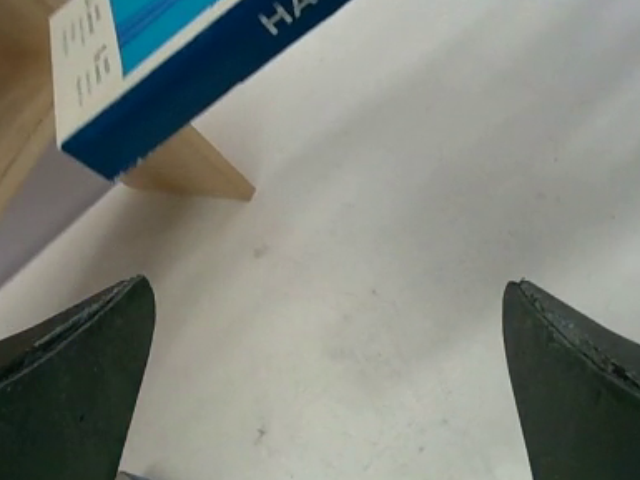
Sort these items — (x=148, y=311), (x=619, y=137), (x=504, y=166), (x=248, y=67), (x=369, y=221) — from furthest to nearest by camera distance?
(x=369, y=221) → (x=504, y=166) → (x=619, y=137) → (x=248, y=67) → (x=148, y=311)

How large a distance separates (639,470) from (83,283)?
70.1 centimetres

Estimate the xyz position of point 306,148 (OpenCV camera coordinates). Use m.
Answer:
(-0.013, -0.091, 0.651)

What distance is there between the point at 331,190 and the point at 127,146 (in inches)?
12.29

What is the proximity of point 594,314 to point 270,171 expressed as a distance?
35.2 centimetres

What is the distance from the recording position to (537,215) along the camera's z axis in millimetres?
481

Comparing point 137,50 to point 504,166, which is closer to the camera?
point 137,50

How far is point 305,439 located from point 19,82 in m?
0.365

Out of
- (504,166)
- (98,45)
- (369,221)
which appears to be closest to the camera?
(98,45)

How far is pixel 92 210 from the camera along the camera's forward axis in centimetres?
78.2

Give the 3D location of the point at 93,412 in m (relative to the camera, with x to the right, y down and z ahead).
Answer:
(-0.039, 0.030, 0.117)

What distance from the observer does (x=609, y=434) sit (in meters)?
0.088

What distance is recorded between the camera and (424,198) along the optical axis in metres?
0.542

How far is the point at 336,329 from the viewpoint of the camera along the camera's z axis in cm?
51.8

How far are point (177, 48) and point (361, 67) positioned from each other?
16.64 inches

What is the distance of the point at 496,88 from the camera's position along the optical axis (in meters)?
0.567

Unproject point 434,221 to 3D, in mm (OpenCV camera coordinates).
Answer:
(93, -15, 525)

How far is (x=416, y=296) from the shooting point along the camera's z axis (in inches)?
19.56

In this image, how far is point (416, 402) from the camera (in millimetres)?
451

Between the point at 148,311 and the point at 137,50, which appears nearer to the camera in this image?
the point at 148,311

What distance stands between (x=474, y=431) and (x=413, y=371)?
0.208 ft

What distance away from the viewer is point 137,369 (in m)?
0.141

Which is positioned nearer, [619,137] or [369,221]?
[619,137]
